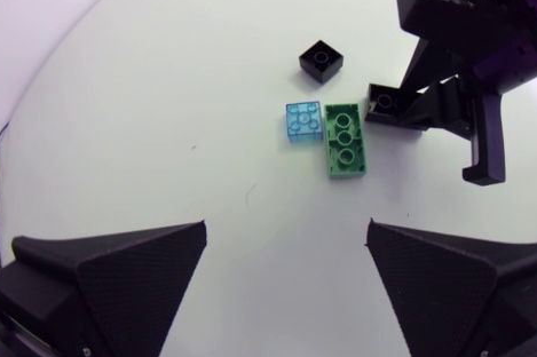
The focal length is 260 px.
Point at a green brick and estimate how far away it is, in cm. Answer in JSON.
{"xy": [344, 129], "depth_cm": 22.0}
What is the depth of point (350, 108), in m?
0.223
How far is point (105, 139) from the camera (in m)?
0.284
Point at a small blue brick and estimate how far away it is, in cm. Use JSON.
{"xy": [302, 112], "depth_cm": 23.0}
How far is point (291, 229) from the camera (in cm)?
22.7
